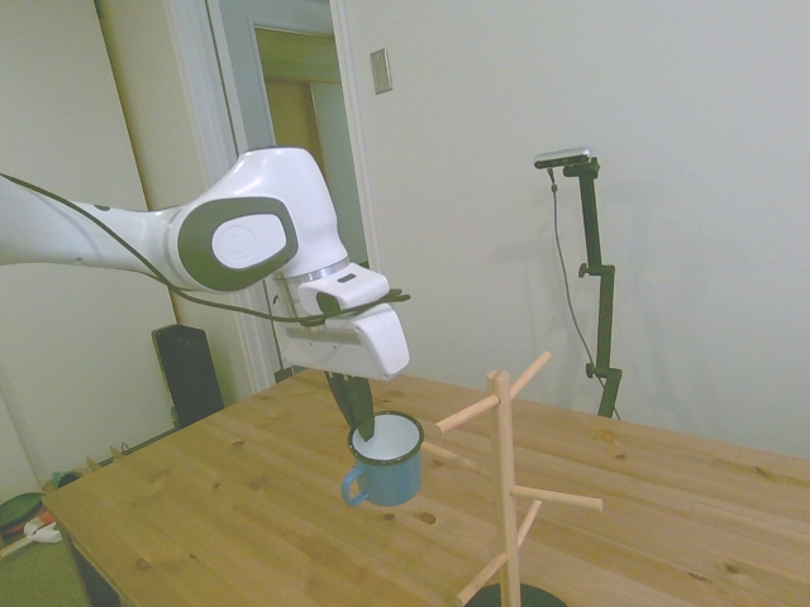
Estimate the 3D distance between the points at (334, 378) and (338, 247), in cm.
15.9
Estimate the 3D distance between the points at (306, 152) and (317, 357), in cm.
22.9
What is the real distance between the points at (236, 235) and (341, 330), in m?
0.151
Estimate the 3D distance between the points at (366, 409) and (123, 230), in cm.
32.1
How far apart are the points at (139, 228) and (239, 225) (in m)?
0.141
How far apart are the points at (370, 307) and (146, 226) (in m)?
0.248
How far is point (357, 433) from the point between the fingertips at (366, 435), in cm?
1.3
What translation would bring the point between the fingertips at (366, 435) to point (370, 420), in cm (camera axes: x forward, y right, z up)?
-1.2, 0.5, 2.1
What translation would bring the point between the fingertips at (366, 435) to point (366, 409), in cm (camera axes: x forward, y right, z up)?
-2.0, 0.2, 3.7
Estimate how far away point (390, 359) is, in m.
0.501
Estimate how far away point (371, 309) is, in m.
0.504
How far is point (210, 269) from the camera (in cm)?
44.3
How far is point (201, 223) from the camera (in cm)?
43.5
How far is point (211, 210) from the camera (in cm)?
43.9
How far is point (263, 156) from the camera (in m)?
0.484
